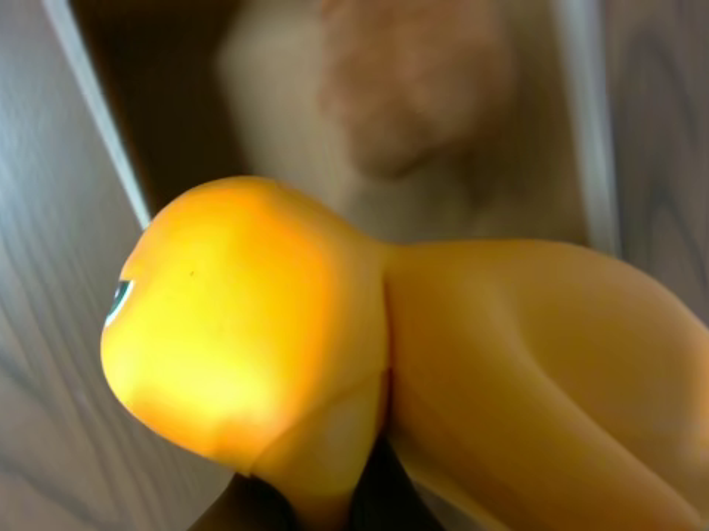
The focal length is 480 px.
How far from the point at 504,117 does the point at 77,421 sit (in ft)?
1.034

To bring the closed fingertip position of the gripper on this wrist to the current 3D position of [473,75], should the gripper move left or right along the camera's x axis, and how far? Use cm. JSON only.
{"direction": "right", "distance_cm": 8.0}

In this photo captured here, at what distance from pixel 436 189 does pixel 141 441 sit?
236 mm

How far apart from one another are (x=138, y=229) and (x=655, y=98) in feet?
1.182

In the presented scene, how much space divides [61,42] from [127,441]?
0.217 meters

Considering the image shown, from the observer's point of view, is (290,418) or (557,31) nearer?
(290,418)

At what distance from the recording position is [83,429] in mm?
259

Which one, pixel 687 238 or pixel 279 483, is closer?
pixel 279 483

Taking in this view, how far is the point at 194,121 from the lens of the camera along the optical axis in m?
0.245

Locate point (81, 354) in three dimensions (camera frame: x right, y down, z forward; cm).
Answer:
(-14.9, 4.9, 25.0)

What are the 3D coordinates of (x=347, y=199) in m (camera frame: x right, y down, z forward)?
(-0.005, -0.039, 0.286)

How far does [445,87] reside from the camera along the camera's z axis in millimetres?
293

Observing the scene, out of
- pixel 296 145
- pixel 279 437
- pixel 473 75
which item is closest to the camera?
pixel 279 437

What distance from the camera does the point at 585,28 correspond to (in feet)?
1.051

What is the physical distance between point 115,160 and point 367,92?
142 mm

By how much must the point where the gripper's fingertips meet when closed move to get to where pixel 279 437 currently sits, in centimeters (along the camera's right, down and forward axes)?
(-0.2, -1.2, -3.3)

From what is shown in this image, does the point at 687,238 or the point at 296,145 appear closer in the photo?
the point at 296,145

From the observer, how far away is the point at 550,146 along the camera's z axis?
0.331 meters

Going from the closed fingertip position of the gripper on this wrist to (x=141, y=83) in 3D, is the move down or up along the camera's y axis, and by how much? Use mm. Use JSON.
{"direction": "up", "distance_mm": 126}

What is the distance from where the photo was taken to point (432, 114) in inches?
11.56

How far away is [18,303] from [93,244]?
1.91 inches

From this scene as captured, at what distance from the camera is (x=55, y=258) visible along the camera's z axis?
0.772ft

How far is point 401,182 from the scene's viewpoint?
297mm

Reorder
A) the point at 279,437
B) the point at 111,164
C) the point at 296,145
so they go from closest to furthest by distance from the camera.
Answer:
1. the point at 279,437
2. the point at 111,164
3. the point at 296,145

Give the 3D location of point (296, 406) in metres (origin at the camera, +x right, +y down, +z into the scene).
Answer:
(-0.008, 0.018, 0.063)

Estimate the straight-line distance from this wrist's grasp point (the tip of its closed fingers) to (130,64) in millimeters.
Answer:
216

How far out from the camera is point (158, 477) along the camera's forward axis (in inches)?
11.09
